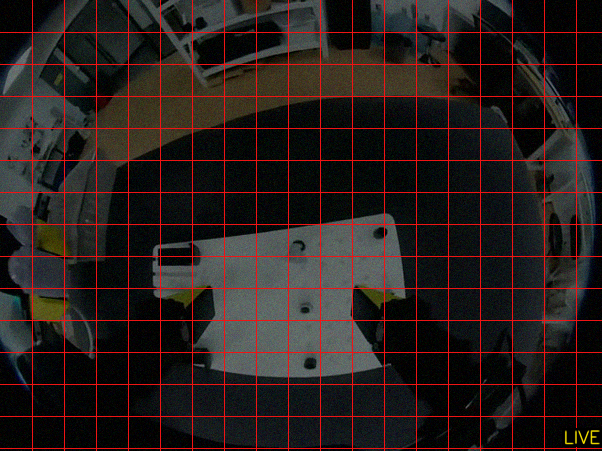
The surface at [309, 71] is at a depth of 127.2 cm.
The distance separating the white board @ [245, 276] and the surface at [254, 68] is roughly 182.9 cm.
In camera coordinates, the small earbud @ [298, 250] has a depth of 17.1 cm.
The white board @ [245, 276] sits 19.6 cm from the camera.
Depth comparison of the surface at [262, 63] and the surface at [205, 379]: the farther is the surface at [262, 63].
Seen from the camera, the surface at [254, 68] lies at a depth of 136.0 cm.
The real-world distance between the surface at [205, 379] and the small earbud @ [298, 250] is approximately 21.1 cm.
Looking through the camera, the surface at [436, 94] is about 103.4 cm away.
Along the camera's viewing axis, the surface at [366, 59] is 123.2 cm out.
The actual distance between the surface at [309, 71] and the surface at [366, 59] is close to 56.0 cm.
